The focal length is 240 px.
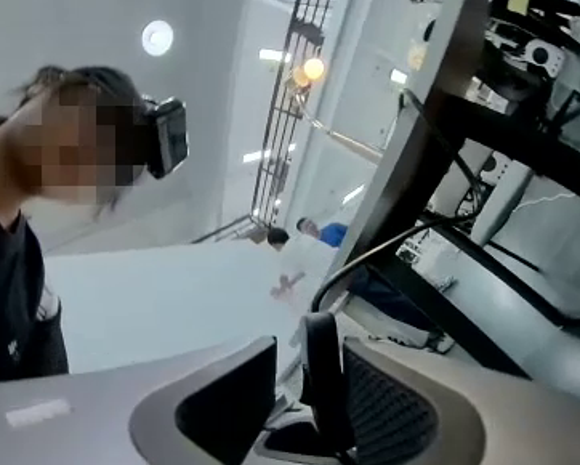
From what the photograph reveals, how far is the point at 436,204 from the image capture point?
105.3 centimetres

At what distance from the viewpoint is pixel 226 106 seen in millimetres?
4541

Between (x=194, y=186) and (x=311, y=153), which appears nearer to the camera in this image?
(x=311, y=153)

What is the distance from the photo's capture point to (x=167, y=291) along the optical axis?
79.02 inches

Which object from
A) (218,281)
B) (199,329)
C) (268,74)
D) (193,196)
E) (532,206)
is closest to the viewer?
(532,206)

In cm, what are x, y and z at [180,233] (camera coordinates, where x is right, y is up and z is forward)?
(-320.0, -4.1, 681.3)

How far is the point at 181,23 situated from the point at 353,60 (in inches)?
131.94

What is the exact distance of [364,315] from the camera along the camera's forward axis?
1757 millimetres

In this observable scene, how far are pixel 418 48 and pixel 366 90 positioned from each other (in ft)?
12.047

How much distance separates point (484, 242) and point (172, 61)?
213.08 inches

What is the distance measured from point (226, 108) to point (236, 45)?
1245 millimetres

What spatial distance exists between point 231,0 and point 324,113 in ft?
9.388

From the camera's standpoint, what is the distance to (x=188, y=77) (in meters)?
4.192

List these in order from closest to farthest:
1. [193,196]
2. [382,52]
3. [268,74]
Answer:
[382,52] → [268,74] → [193,196]

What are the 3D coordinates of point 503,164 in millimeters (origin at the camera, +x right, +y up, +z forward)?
(2124, 662, 1853)

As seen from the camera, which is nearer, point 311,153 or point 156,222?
point 311,153

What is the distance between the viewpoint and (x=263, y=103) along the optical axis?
5.873 meters

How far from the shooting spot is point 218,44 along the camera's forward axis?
3783mm

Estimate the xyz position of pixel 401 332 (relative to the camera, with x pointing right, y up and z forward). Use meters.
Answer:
(0.779, -0.720, 1.559)

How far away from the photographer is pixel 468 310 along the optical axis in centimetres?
136.3

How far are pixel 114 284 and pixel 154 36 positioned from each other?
3467 millimetres

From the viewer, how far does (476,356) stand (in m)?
0.367

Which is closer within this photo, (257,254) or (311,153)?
(257,254)
